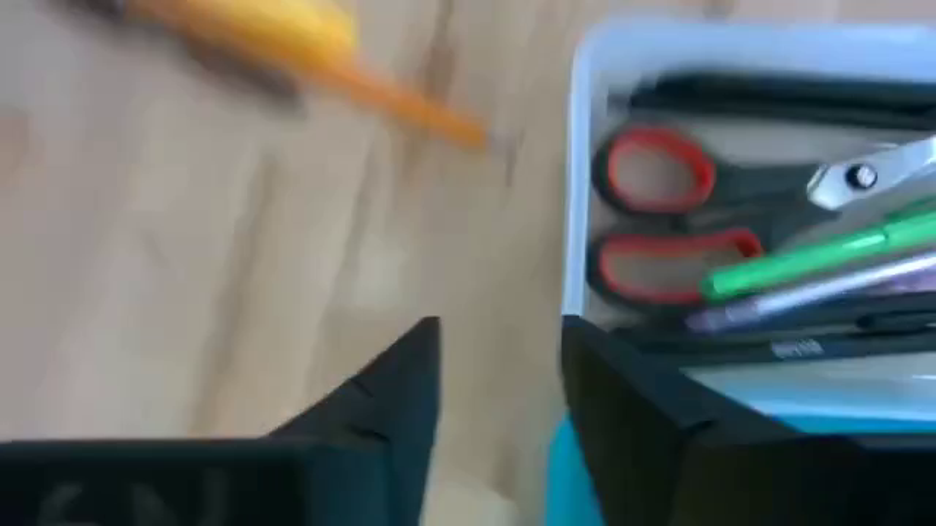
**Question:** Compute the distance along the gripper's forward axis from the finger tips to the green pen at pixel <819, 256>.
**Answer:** Approx. 74 mm.

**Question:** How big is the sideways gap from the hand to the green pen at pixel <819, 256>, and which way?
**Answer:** Right by 124 mm.

